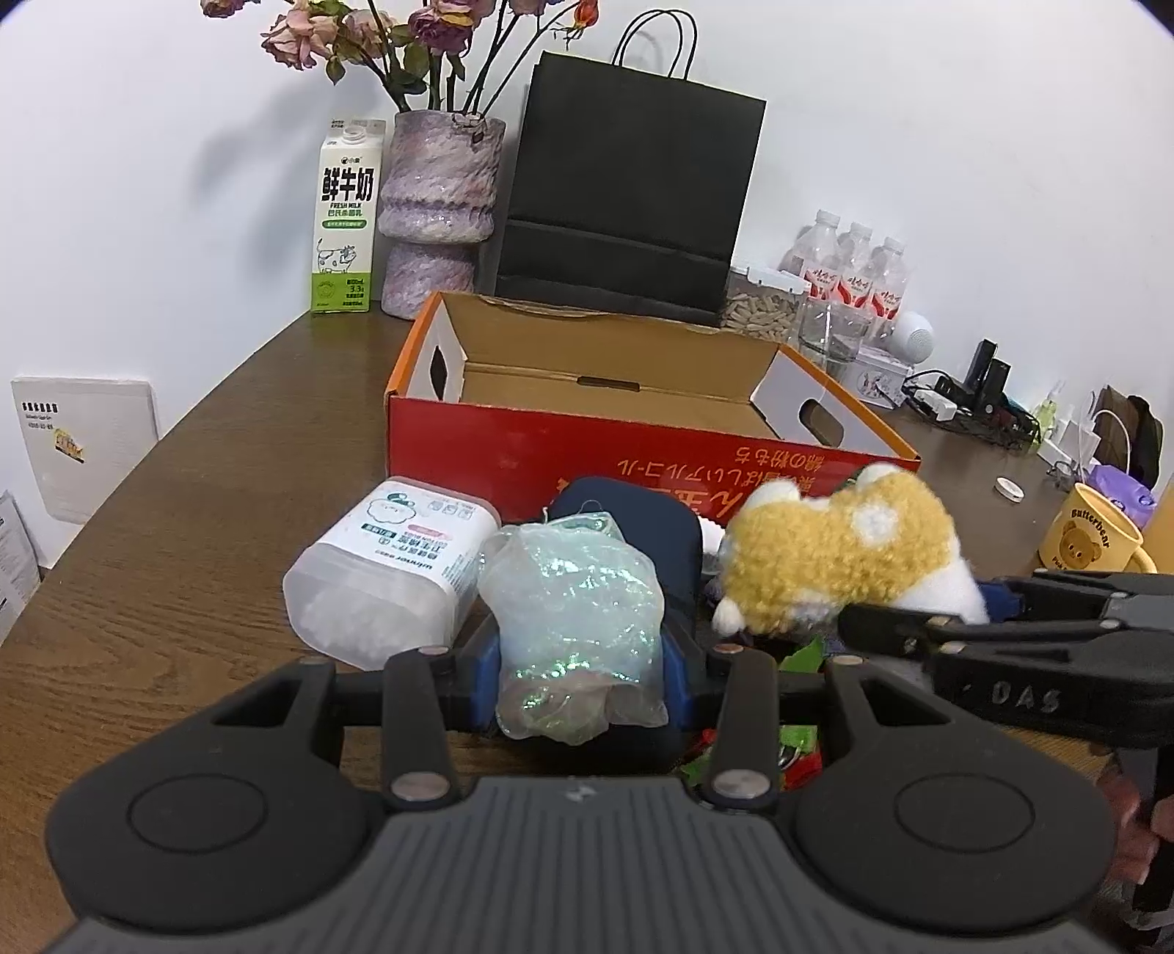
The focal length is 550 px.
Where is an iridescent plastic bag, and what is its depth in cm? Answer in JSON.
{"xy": [577, 601], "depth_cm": 13.0}
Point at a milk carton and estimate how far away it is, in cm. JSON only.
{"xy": [352, 150], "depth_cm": 47.8}
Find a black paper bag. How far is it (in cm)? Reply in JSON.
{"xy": [633, 166], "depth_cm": 51.0}
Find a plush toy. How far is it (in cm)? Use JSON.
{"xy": [878, 541], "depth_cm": 18.5}
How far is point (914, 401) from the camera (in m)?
0.686
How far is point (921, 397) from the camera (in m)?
0.689
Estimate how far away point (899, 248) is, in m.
0.637
